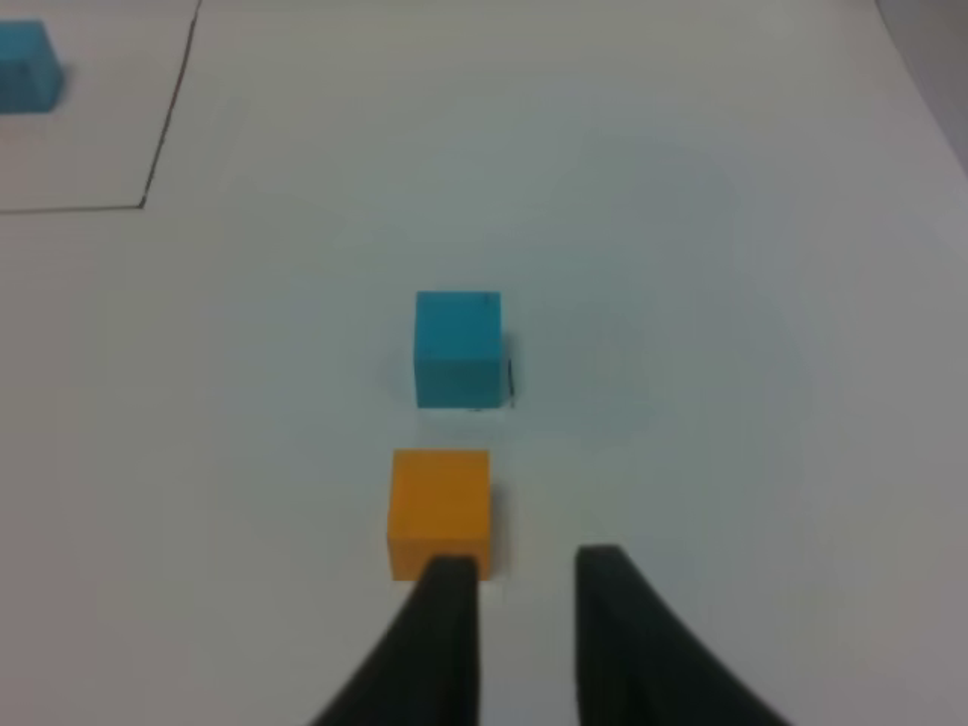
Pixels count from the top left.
If this picture were rotated 90 degrees clockwise, which of the orange cube seen at (442, 487) or the blue cube seen at (459, 354) would be further left?
=> the orange cube
Ranking the objects by how close they appear to the image's bottom edge, closest first, does the blue cube seen at (459, 354) rank above the orange cube seen at (442, 487)?
=> no
